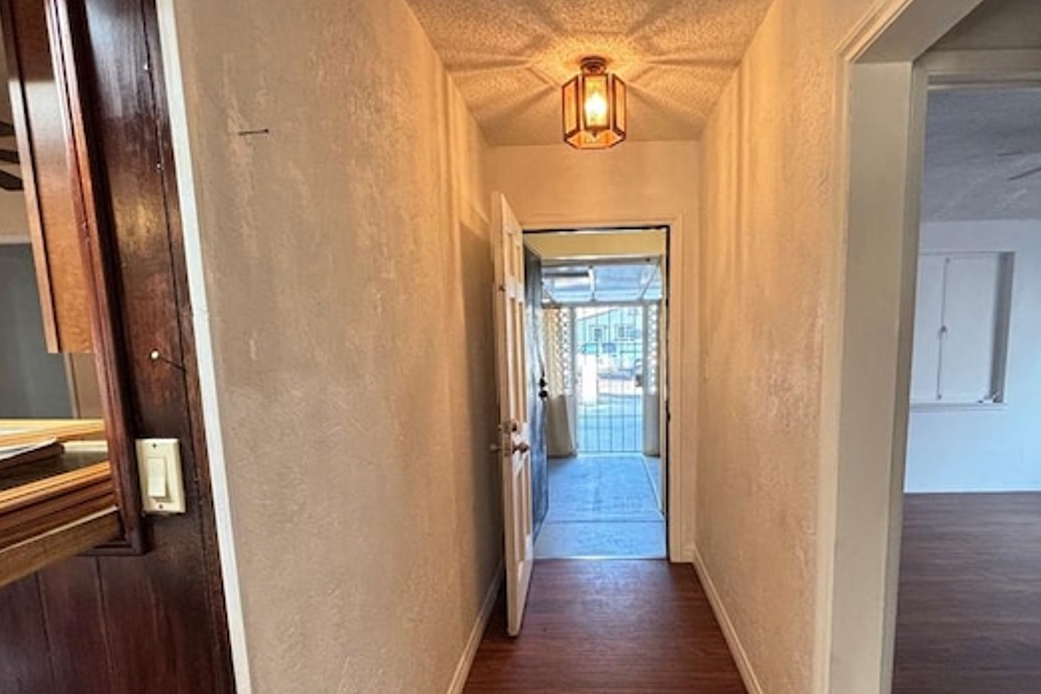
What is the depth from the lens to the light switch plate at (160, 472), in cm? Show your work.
Opposite edges: (157, 438), (164, 514)
True size across the view ≈ 11.6 cm
Apparent size = √((164 − 157)² + (514 − 438)²) = 76 px
Focal length ≈ 560 px
Distance = focal length × true size / apparent size = 560 × 11.6 / 76 = 85.5 cm
